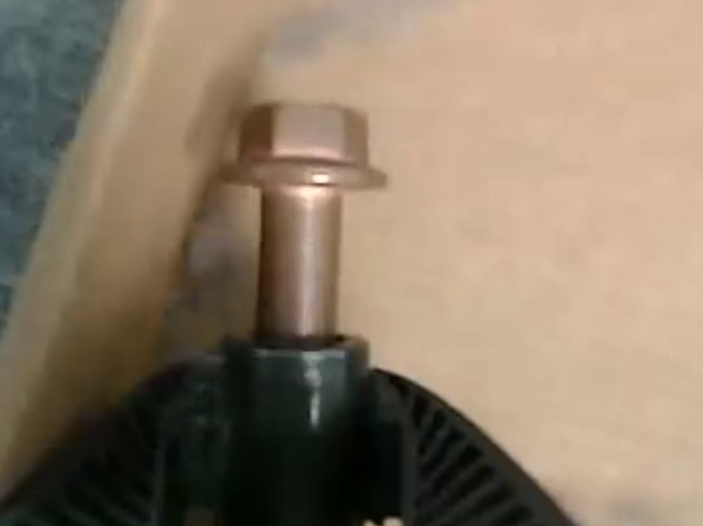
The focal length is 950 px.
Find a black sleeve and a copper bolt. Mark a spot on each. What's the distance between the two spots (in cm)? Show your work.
Black sleeve: pixel (285, 491), depth ≈ 11.1 cm
Copper bolt: pixel (302, 211), depth ≈ 11.8 cm
Offset in the image plane ≈ 3.3 cm
Depth offset = 11.8 - 11.1 = 0.7 cm
Distance = √(offset in the image plane² + depth offset²) = √(3.3² + 0.7²) = 3.4 cm
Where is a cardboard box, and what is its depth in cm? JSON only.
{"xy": [657, 232], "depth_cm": 16.9}
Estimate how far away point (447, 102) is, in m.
0.173
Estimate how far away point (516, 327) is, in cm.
16.1
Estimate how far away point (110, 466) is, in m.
0.101
